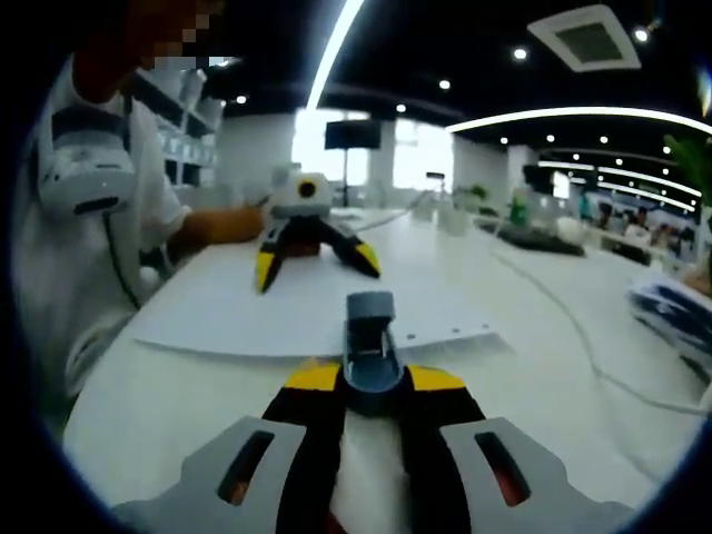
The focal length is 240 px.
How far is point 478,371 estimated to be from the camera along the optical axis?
0.416ft

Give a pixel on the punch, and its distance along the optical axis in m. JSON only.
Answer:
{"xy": [371, 345], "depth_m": 0.116}

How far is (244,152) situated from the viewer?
12.455 ft

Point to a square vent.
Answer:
(587, 36)

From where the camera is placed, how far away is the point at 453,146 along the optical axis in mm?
4796

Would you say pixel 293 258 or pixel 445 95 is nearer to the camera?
pixel 293 258

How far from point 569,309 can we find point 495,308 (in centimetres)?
10.3

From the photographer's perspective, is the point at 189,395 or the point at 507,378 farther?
the point at 507,378

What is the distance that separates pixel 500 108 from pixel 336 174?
3547 millimetres

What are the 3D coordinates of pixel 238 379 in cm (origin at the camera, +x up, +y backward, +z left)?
(-7.1, -11.0, 7.6)

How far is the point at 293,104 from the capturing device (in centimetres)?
378.3

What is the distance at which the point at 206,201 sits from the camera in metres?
1.629

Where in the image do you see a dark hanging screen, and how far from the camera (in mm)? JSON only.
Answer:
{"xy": [352, 135], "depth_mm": 2141}

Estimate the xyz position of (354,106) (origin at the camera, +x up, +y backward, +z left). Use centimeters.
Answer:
(312.3, -409.5, 29.9)

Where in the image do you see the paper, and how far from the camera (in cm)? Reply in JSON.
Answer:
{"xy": [256, 317], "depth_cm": 17.8}

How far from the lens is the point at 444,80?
2886 mm

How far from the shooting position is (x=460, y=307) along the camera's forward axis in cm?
21.1

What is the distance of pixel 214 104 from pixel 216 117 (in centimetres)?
26.1

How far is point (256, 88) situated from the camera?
2880 mm

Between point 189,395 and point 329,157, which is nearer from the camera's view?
point 189,395

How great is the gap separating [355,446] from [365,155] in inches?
190.00
